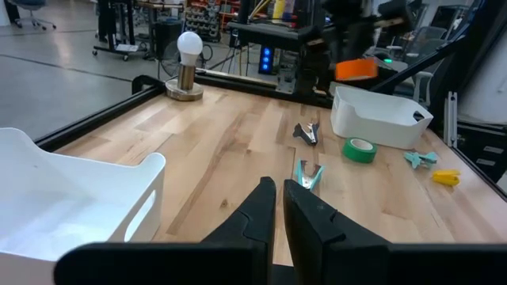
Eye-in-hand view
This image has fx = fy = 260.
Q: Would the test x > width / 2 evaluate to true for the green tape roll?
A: Yes.
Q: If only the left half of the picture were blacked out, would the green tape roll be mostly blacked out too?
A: No.
